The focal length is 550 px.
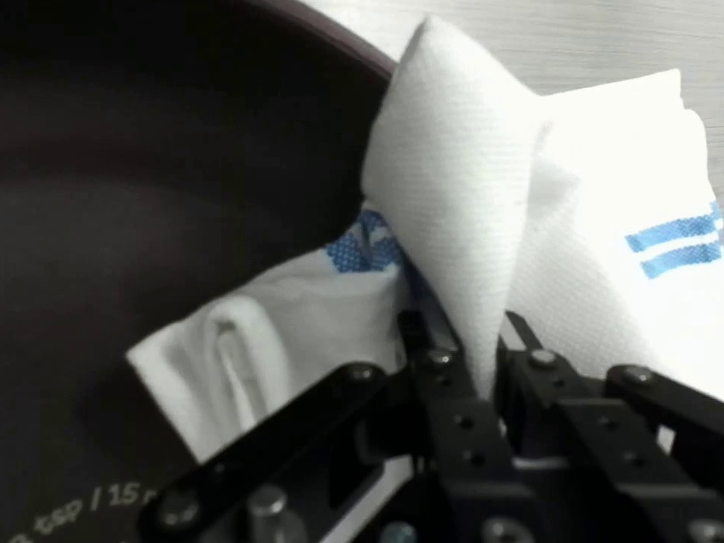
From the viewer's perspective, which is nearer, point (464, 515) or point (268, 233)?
point (464, 515)

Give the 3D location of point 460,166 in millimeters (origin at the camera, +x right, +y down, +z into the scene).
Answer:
(25, -27, 143)

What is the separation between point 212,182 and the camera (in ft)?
0.588

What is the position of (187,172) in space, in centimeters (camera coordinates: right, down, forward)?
(-5.6, -3.2, 17.5)

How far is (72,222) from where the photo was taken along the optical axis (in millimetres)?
163

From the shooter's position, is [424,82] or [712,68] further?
[712,68]

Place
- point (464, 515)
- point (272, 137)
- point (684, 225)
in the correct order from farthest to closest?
1. point (684, 225)
2. point (272, 137)
3. point (464, 515)

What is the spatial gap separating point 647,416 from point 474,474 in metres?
0.052

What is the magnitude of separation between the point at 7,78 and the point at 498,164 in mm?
130

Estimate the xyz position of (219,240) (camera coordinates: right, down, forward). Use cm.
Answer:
(-4.7, -1.0, 18.2)

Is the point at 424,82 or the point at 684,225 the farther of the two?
the point at 684,225

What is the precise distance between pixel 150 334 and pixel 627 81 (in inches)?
9.76

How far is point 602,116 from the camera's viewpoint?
266 millimetres

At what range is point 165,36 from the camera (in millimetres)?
148

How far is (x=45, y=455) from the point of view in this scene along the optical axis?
0.154m

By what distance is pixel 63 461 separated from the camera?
15.6 centimetres

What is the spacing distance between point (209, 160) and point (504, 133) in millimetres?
92

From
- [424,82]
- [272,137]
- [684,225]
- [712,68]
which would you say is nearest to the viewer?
[424,82]

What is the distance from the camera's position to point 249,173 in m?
0.182

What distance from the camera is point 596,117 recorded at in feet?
0.868

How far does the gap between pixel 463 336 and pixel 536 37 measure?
19.1 cm

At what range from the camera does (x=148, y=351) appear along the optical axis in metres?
0.162

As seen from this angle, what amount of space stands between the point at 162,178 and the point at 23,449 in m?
0.087
